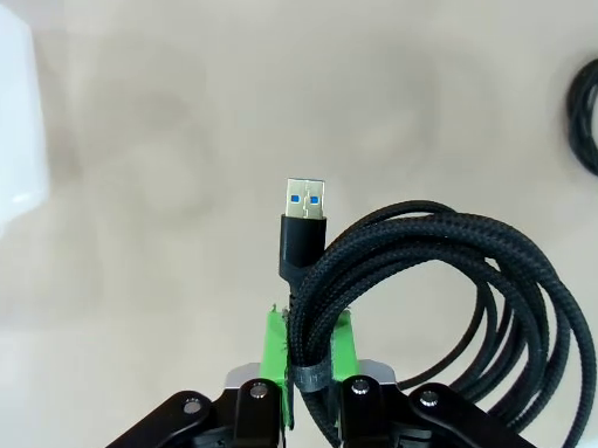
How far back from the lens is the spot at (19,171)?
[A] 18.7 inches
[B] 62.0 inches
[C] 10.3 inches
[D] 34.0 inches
[C] 10.3 inches
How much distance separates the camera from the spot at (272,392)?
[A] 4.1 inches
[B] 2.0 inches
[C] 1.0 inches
[A] 4.1 inches
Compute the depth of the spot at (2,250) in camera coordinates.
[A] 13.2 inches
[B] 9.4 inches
[A] 13.2 inches
